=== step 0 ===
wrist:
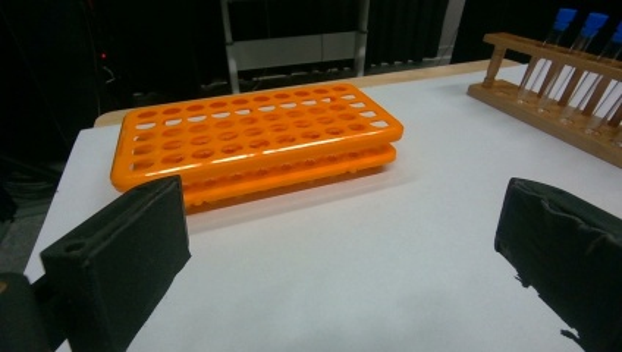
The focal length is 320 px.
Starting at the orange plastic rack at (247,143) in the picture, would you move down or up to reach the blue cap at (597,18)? Up.
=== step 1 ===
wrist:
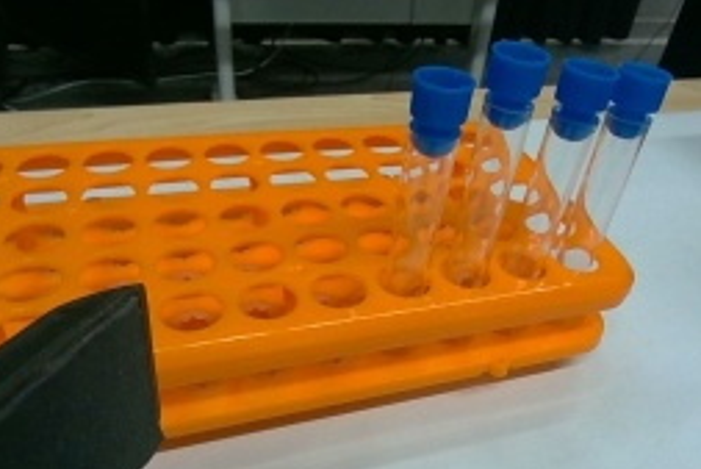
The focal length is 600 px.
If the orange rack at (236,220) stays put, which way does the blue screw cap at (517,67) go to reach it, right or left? Left.
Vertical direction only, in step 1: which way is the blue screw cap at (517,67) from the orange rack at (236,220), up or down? Up.
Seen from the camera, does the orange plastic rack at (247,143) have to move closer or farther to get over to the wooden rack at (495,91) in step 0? Farther.
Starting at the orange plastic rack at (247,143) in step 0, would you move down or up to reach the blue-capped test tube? Up.
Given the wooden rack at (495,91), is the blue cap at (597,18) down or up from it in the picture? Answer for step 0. Up.
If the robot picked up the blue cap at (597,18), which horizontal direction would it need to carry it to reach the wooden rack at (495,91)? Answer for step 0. Left.
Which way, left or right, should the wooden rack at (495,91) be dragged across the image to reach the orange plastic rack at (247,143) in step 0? Left.
